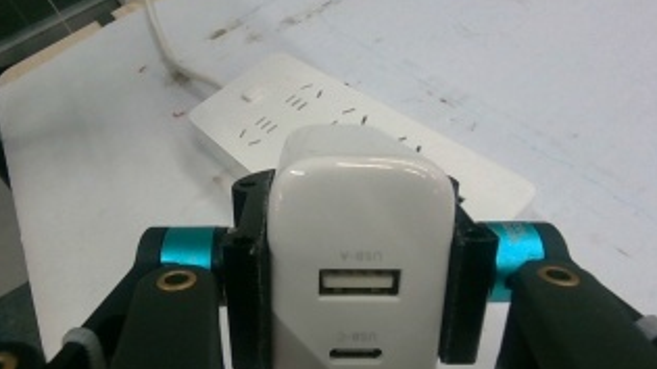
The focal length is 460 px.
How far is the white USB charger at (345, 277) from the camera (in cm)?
9.0
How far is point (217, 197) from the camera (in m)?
0.30
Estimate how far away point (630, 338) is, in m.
0.06
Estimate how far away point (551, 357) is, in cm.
6.4
